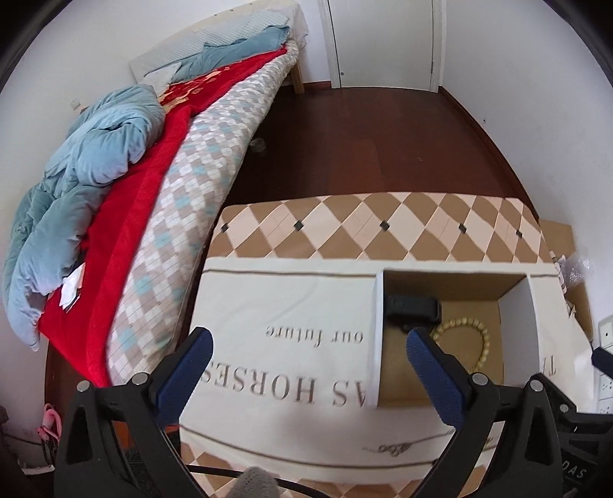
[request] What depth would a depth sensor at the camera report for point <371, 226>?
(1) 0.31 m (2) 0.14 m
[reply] 1
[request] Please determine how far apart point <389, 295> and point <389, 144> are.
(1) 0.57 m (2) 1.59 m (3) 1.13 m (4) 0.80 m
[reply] 3
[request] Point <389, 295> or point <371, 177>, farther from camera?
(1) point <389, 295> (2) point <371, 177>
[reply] 2
